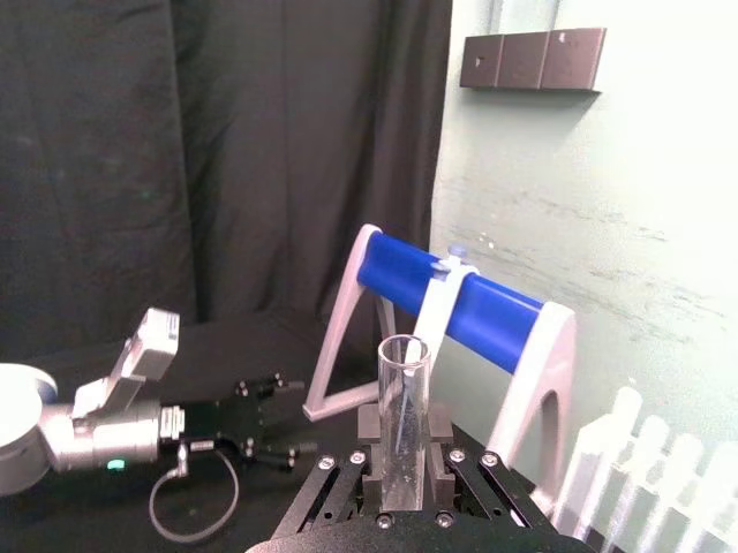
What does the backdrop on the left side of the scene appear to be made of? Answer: Dark fabric
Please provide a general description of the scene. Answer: The photograph shows a workspace with a dark surface, a dark curtain behind it and a pale wall on the right. A gripper in the foreground holds a clear cylindrical vessel in front of a white stand with a blue crosspiece. Another robotic arm is visible on the left, and a white rack-like object stands on the right.
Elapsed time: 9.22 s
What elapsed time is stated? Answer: 9.22 s
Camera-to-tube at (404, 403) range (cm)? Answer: 13.6 centimeters
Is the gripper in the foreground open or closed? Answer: The gripper is closed around an object.
